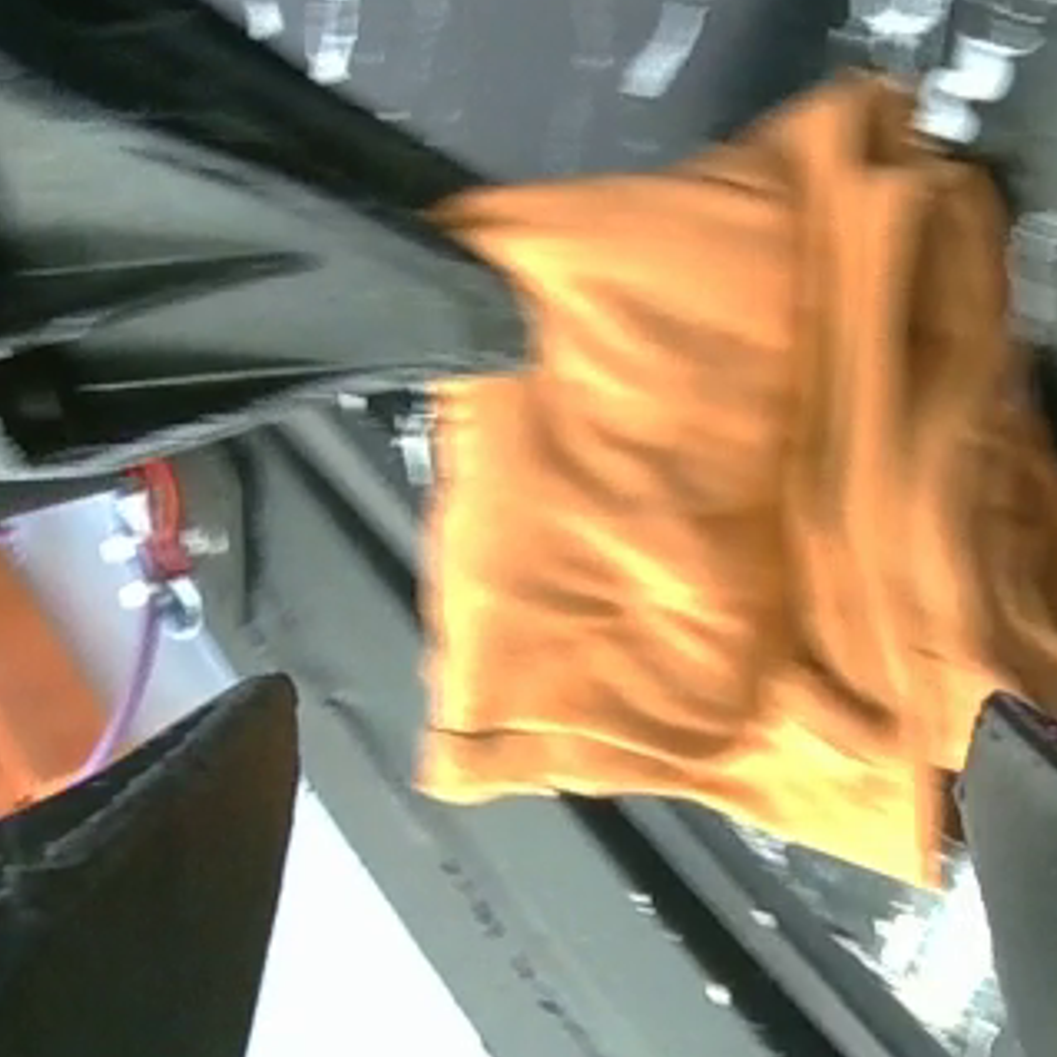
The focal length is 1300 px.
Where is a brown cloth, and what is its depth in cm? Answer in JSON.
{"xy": [767, 521], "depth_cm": 18.0}
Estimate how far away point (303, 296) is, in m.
0.177
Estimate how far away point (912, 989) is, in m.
0.220
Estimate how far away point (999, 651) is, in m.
0.156
